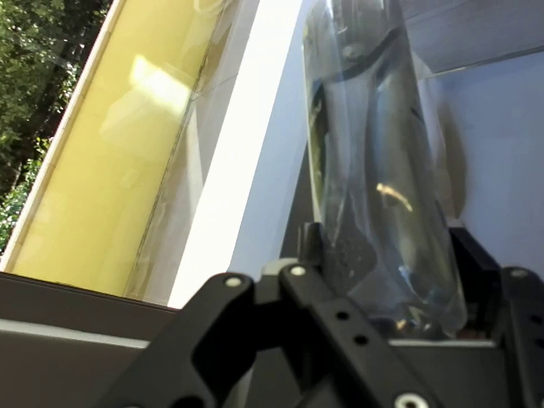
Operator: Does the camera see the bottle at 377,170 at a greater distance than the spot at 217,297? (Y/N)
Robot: Y
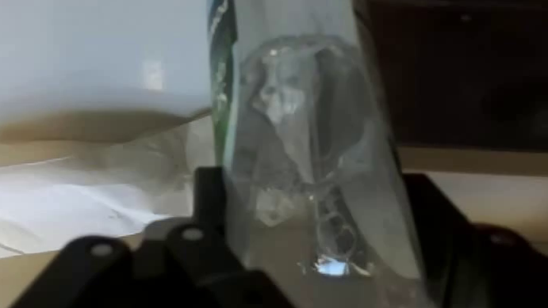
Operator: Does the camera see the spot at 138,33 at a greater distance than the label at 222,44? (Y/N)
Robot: Y
